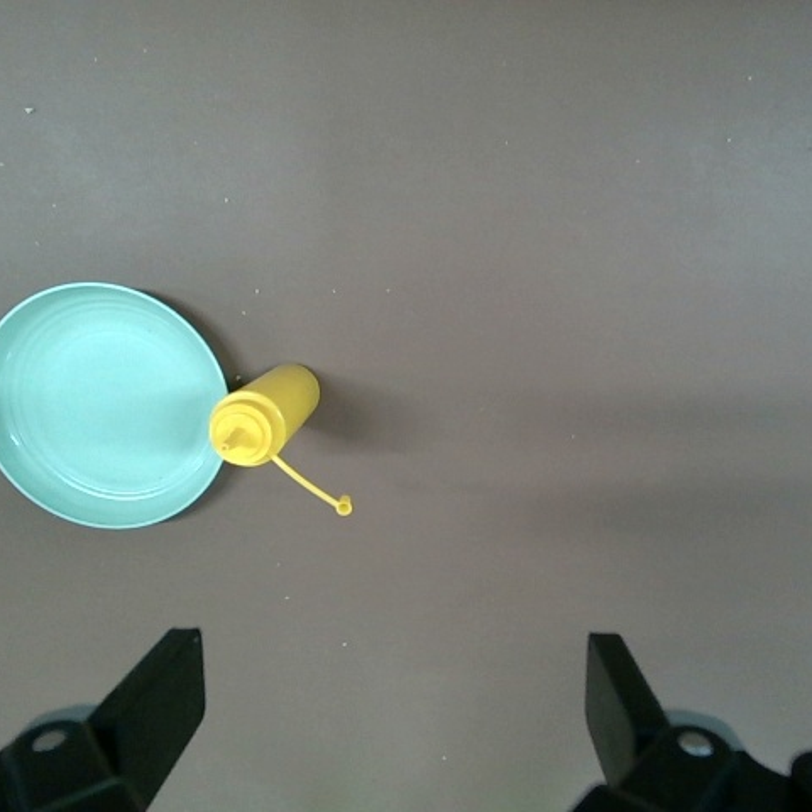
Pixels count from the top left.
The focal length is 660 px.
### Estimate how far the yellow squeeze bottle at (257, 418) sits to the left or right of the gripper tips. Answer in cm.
Left by 9.7 centimeters.

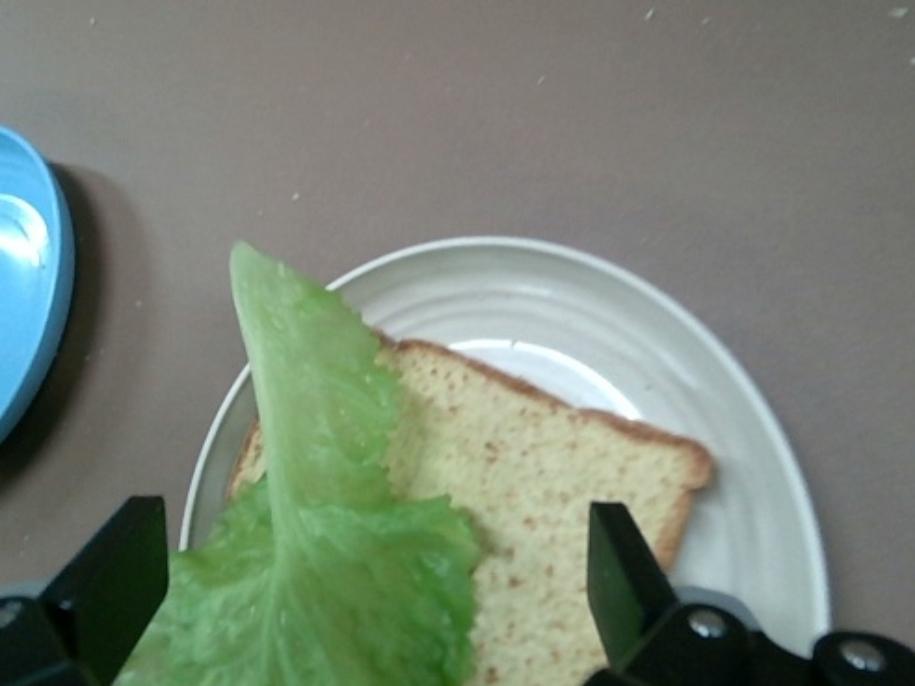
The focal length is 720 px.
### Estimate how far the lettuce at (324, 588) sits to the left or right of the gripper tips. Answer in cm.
Left by 1.8 centimeters.

